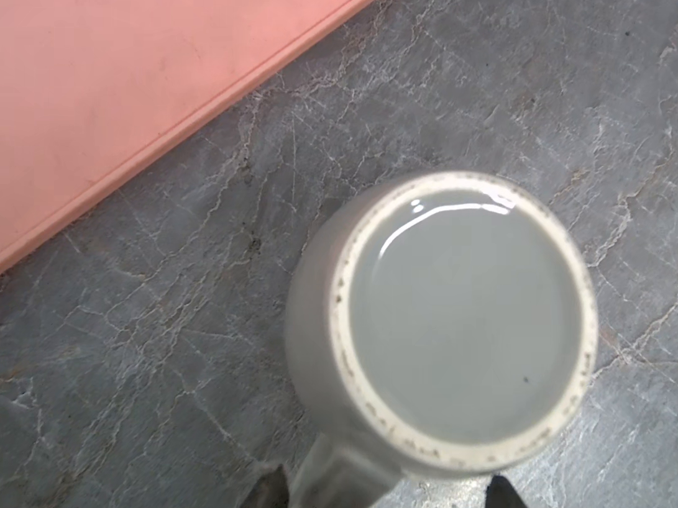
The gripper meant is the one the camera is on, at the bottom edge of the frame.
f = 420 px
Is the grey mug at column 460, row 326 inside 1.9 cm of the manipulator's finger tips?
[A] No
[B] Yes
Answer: A
